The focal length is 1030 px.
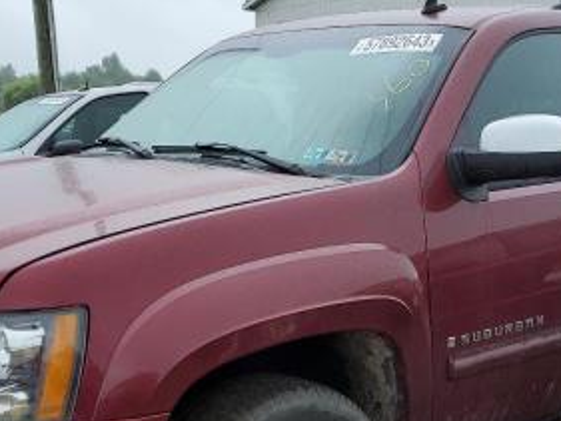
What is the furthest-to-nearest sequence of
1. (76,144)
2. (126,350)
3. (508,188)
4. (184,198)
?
1. (76,144)
2. (508,188)
3. (184,198)
4. (126,350)

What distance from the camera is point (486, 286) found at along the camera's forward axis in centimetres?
316

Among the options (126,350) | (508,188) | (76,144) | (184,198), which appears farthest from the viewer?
(76,144)

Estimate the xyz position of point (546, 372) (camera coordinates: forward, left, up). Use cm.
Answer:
(344, -91, -55)

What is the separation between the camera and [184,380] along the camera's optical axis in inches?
94.7

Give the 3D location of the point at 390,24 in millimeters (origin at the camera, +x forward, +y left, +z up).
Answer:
(3725, -393, 656)

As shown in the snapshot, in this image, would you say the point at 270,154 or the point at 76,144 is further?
the point at 76,144

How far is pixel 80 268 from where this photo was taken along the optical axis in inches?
92.0

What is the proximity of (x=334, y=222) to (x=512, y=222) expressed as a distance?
2.39ft

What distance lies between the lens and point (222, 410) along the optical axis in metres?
2.56

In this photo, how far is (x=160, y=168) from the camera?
10.7ft

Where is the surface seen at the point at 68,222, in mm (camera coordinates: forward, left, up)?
(2552, 516, -32)

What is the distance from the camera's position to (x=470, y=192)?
3.14 meters

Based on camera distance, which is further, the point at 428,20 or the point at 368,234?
the point at 428,20

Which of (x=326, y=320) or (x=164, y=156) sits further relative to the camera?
(x=164, y=156)

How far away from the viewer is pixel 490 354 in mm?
3200

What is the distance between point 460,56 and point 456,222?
589 millimetres

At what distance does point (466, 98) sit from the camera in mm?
3283

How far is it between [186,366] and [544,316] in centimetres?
146

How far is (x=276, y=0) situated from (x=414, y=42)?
22.4 m

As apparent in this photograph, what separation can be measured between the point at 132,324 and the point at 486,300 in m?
1.27

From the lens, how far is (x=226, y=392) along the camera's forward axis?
104 inches

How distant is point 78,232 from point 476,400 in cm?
144
